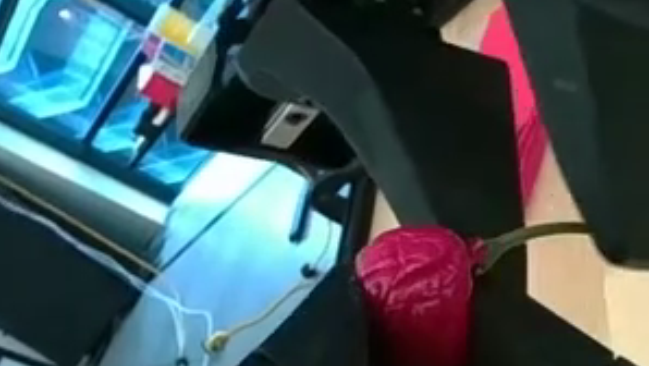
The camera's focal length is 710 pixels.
Which one is less deep in the scene, the red cherry at pixel (414,299) or point (327,5)? Return JSON.
Answer: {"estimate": "red cherry at pixel (414,299)"}
i need the depth for point (53,116)
Report lengths in feet. Roughly is fine. Return JSON.
Answer: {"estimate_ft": 14}
Need depth of point (72,284) from the camera. Report lengths in feet. Roughly is fine. Return JSON.
Answer: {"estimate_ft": 14}
How far does the camera sit from point (282,186)? Report lengths in feet. Roughly is fine. Return JSON.
Answer: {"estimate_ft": 12}
Is point (9,266) or point (499,225) the nearer one? Return JSON.
Answer: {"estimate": "point (499,225)"}
Estimate how far from the lens point (253,242) is. Report lengths in feet. Roughly is fine. Return JSON.
Answer: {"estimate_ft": 12}
How much is the distance from point (282,186) to the red cherry at pixel (414,299)? Report lengths in feet. Roughly is fine. Return JSON.
Answer: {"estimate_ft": 11}
